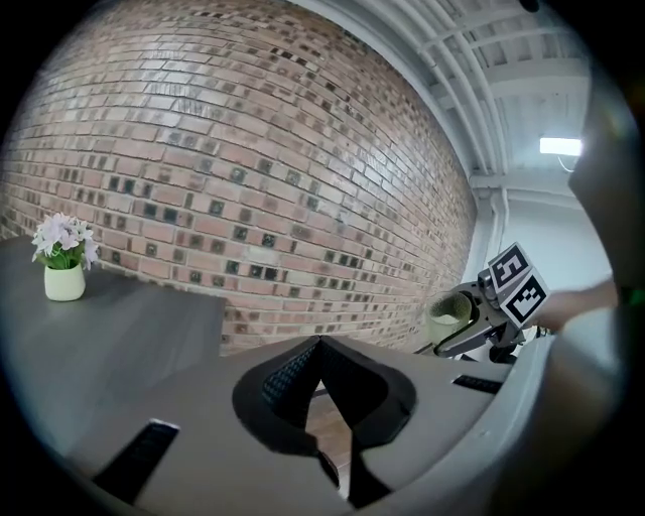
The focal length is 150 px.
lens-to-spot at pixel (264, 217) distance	0.493m.
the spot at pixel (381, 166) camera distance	0.676m.
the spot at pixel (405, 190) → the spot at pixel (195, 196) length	1.009m.
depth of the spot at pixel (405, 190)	0.800m.
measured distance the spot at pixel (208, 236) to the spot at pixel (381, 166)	0.813m.
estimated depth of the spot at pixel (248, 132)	0.393m.
